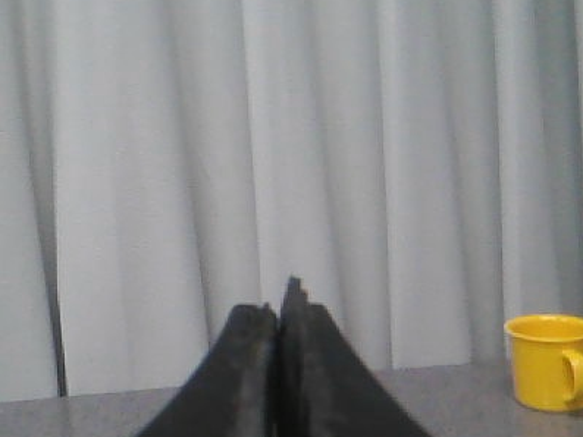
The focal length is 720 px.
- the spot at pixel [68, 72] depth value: 72.4 centimeters
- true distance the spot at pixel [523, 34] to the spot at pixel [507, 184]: 15.2 centimeters
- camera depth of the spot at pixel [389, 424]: 8.3 centimeters
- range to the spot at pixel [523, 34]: 72.5 centimeters
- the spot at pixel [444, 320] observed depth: 77.0 centimeters
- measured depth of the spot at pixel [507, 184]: 74.9 centimeters
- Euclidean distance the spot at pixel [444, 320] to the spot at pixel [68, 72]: 46.7 centimeters
